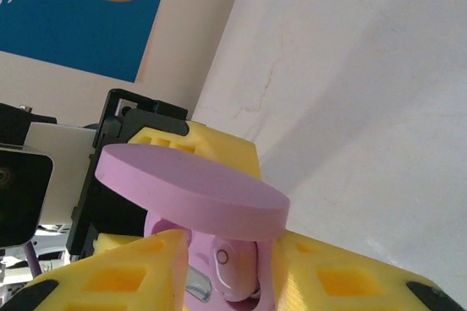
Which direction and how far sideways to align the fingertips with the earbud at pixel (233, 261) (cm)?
0.1 cm right
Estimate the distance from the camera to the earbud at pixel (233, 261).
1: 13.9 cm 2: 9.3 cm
2
